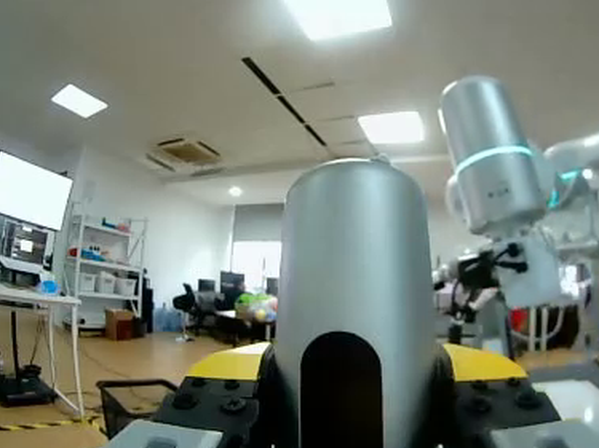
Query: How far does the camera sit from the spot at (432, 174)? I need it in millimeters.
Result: 4286 millimeters.
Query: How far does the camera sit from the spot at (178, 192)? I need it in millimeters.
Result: 5583 millimeters.
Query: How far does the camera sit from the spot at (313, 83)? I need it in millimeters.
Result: 2740 millimeters.
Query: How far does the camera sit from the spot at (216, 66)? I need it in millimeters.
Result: 2541 millimeters.
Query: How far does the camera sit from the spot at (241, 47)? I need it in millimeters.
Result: 2306 millimeters.
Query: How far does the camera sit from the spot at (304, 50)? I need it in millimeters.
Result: 2304 millimeters.
